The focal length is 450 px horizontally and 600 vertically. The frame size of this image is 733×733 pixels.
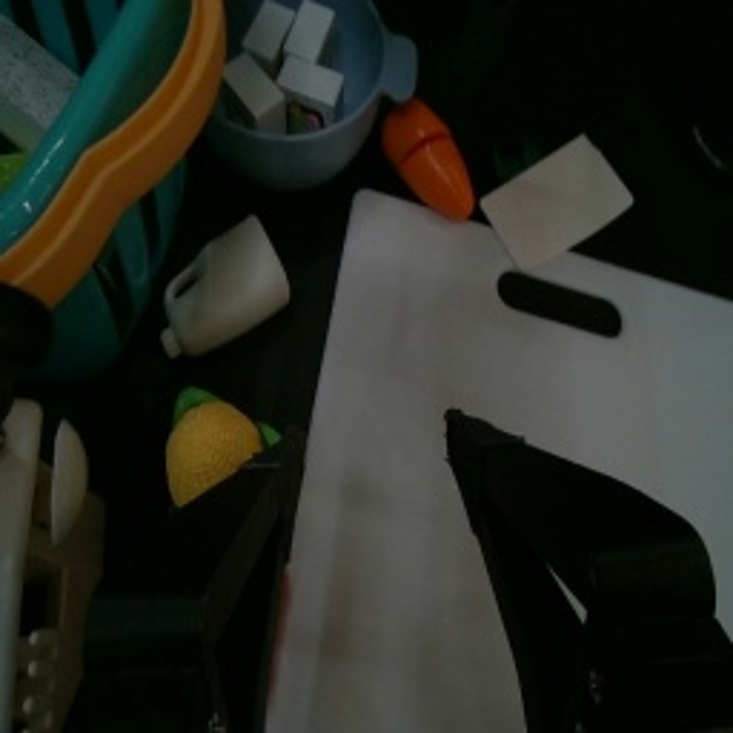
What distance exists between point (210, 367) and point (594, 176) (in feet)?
0.87

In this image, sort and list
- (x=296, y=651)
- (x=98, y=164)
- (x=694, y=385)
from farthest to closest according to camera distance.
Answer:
(x=694, y=385)
(x=296, y=651)
(x=98, y=164)

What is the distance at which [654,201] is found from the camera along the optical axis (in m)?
0.30

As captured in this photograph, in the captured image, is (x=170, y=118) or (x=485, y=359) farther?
(x=485, y=359)

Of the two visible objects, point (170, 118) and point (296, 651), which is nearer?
point (170, 118)

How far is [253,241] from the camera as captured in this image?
239mm

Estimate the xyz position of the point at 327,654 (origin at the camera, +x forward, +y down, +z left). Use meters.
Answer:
(0.208, 0.099, 0.019)

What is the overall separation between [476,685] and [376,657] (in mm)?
48

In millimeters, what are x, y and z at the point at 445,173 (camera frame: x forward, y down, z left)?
(269, -89, -46)

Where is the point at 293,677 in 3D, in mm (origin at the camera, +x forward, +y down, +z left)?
(204, 105, 34)

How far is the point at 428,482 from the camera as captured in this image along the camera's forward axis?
0.23 m

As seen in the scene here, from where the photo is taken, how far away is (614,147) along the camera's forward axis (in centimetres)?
31.3

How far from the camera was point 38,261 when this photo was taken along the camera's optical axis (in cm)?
12.4

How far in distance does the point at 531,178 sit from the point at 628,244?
2.78 inches

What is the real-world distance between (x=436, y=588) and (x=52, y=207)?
0.19 m

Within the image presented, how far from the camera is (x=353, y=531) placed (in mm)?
224

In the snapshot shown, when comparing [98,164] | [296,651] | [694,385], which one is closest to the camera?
[98,164]

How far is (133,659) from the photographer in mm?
68

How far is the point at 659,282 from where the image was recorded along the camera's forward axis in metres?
0.28

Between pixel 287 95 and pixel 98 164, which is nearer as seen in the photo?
pixel 98 164

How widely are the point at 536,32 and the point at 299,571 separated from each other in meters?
0.33

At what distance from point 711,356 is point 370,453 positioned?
217 millimetres

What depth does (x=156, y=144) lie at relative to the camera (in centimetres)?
13.9
